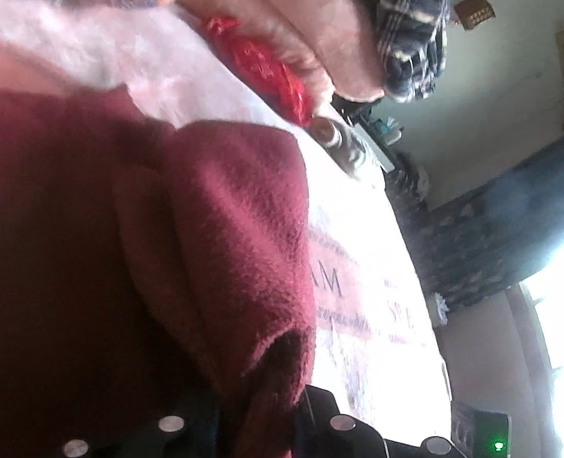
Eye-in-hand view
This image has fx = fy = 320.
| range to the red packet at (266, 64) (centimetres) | 57.4 |
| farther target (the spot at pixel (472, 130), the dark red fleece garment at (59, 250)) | spot at pixel (472, 130) |
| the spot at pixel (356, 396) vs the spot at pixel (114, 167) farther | spot at pixel (356, 396) |
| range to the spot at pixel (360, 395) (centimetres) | 32.1 |
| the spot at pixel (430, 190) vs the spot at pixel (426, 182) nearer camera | spot at pixel (426, 182) |
